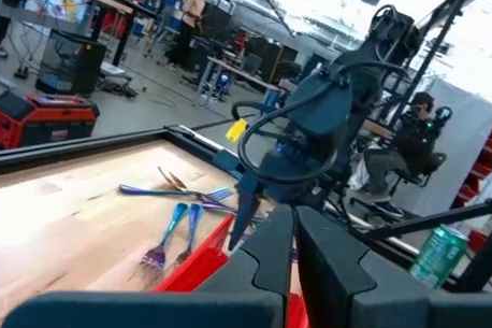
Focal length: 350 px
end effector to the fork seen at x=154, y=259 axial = 0.247 m
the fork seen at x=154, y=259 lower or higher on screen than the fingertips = lower
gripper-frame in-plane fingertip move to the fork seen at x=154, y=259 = left by 0.138 m and down by 0.193 m
